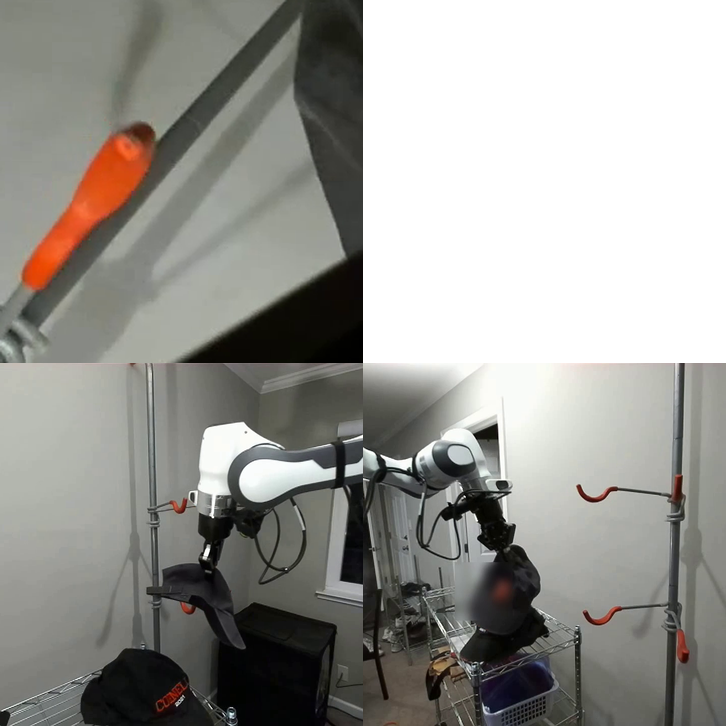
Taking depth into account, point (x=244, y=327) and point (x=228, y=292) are 87.4 cm apart.
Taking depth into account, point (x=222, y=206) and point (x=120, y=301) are 19.3 cm apart.
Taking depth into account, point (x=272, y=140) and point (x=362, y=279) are 108.5 cm apart.
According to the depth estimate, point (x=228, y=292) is 97.8 cm from the camera.
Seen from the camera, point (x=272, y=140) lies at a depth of 119.5 cm.
